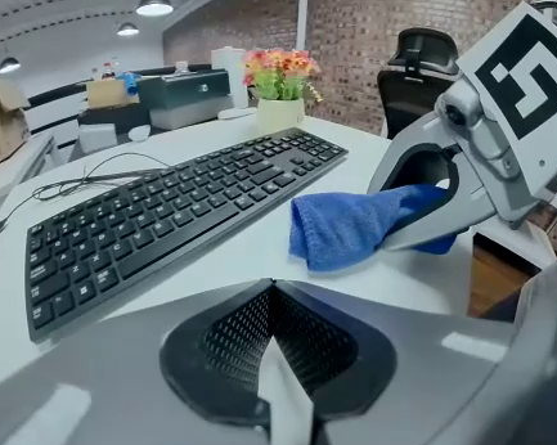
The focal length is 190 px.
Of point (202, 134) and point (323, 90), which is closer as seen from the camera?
point (202, 134)

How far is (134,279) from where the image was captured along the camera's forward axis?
0.398ft

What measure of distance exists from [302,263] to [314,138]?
0.26 m

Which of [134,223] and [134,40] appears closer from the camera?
[134,223]

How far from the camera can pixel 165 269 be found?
0.14 metres

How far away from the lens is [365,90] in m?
1.60

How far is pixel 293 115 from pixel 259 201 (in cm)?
28.0

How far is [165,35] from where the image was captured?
127.81 inches

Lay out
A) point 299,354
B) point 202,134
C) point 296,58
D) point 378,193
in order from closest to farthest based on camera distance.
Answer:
point 299,354, point 378,193, point 296,58, point 202,134

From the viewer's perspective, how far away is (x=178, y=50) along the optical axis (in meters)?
3.22

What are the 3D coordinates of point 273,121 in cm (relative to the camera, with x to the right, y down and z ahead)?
(-1.0, -21.4, 37.6)

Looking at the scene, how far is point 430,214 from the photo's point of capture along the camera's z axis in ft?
0.41

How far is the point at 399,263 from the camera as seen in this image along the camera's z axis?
163 millimetres

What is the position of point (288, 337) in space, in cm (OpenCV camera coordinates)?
(0.6, 6.0, 9.6)

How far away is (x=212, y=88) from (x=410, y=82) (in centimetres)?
85.8

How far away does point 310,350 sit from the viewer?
0.259 ft

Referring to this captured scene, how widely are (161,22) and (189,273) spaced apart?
6411 millimetres

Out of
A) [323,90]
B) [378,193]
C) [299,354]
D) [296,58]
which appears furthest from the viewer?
[323,90]

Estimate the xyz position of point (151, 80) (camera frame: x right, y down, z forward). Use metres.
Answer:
(-0.312, -0.336, 0.337)

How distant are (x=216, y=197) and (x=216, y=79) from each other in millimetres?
480

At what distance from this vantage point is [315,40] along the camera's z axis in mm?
1571

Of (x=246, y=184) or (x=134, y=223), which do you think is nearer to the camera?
(x=134, y=223)

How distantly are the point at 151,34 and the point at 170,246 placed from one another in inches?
245.13
